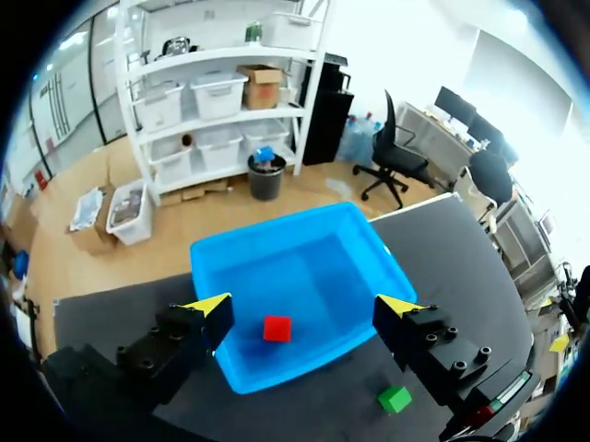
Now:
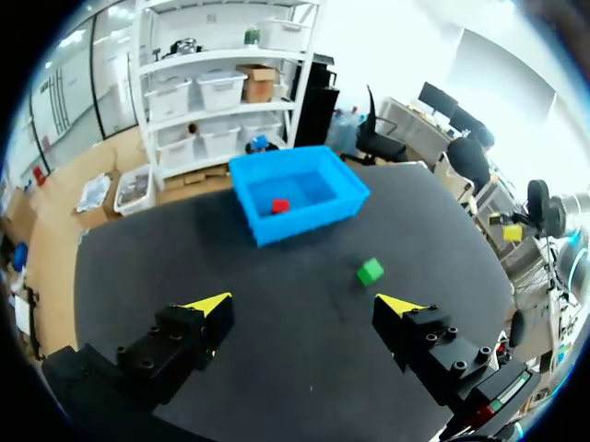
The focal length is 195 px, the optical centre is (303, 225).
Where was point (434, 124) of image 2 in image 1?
[453, 133]
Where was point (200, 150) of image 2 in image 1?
[198, 163]
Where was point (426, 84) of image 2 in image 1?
[442, 88]
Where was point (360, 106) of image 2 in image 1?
[375, 112]
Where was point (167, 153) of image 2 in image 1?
[160, 167]
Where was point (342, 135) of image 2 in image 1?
[356, 145]
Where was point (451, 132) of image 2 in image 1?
[470, 142]
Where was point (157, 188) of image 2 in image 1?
[153, 204]
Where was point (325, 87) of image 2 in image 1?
[338, 91]
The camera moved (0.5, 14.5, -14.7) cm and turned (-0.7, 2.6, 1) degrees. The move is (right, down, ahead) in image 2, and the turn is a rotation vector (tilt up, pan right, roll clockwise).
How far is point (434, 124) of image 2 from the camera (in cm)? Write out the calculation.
Match in image 1: (453, 133)
Lens distortion: too large to triangulate
Estimated depth ≈ 173.1 cm
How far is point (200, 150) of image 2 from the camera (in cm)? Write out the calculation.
Match in image 1: (198, 163)
Lens distortion: too large to triangulate
Estimated depth ≈ 127.0 cm
